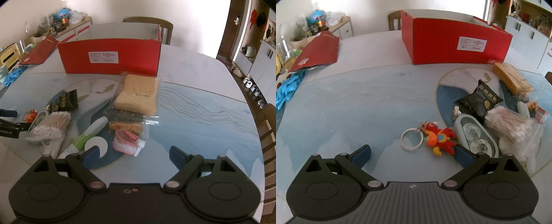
The bagged bread loaf near column 138, row 94 is how far from the camera?
1) 25.0 centimeters
2) 39.7 centimeters
3) 15.7 centimeters
1) 25.0 centimeters
What is the depth value of the open red box near column 110, row 56?
1) 28.4 centimeters
2) 18.5 centimeters
3) 12.0 centimeters
4) 43.8 centimeters
1) 28.4 centimeters
Tell me the distance from the viewpoint to the pink tube near column 126, row 141.
1) 18.3 centimeters
2) 26.1 centimeters
1) 18.3 centimeters
Quick one: depth of the green-white tube near column 89, row 133?
1) 20.4 centimeters
2) 43.6 centimeters
1) 20.4 centimeters
Ranking point column 142, row 20 and point column 56, row 91 by distance from the camera, which comes out farther?
1) point column 56, row 91
2) point column 142, row 20
2) point column 142, row 20
